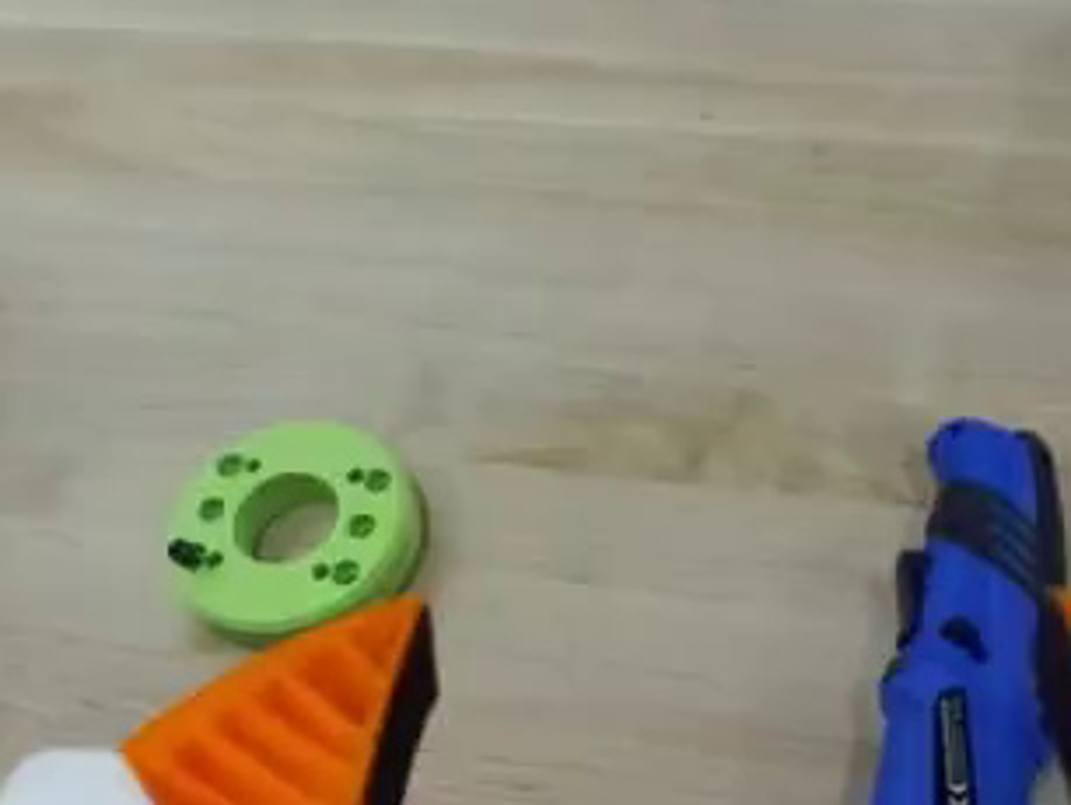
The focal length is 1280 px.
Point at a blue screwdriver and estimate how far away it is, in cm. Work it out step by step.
Position in the image: (967, 743)
Edge pixels: (878, 766), (1035, 783)
Apparent span = sqrt((1035 - 878)**2 + (783 - 766)**2) = 158 px
Real span ~ 4.7 cm
Depth = focal length * real span / apparent span = 1280 * 4.7 / 158 = 38.1 cm
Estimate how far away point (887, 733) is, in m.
0.390
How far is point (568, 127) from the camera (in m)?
0.575
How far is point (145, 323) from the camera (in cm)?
53.6
